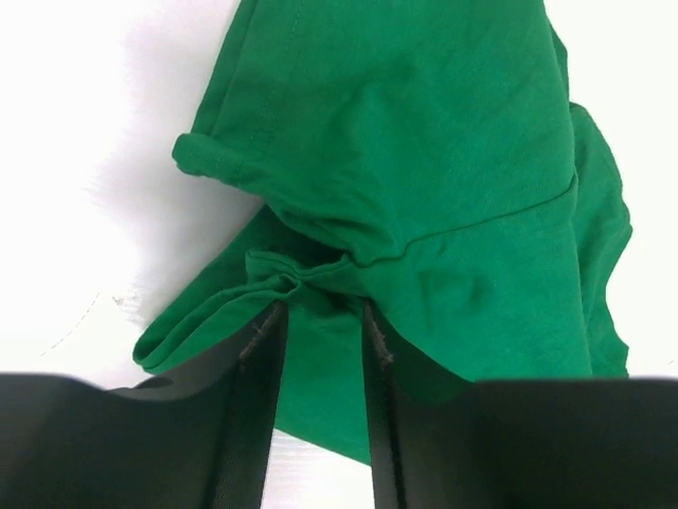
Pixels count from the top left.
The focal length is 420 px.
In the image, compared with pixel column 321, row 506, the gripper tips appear higher.
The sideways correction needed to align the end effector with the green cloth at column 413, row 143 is 3.5cm to the right.
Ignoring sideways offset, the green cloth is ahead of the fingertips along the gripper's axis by 5.8cm.
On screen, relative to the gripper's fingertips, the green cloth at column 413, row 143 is higher.
